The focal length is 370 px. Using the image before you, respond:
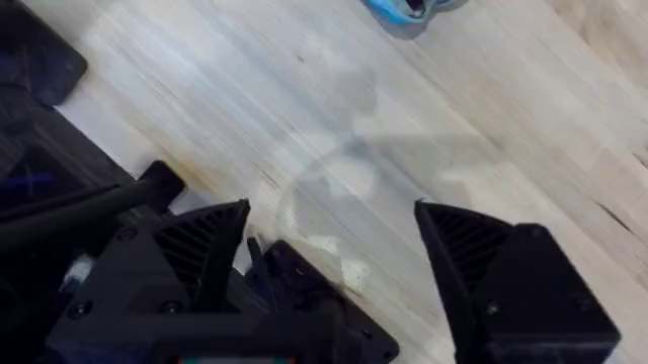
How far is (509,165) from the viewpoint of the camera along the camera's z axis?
410 millimetres

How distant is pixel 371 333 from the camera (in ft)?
1.476

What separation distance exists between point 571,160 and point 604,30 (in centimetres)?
13.6

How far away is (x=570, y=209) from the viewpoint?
412 mm

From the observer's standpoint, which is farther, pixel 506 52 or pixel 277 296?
pixel 277 296

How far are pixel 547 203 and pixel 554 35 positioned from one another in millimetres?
180

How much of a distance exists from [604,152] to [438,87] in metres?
0.192

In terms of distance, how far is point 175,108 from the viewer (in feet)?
1.405

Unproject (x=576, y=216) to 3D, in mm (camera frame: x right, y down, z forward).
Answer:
(277, 45, 413)

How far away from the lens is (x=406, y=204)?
42.6cm

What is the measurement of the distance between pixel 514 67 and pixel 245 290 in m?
0.392

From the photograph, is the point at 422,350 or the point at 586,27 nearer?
the point at 586,27

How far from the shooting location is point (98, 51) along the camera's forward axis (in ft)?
1.392

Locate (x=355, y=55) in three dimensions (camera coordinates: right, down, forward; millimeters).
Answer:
(30, -132, 403)

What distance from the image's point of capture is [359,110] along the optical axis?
412 millimetres

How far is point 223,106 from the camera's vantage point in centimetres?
42.3

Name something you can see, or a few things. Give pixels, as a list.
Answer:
- bag [410, 10]

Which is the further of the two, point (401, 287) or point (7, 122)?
point (7, 122)
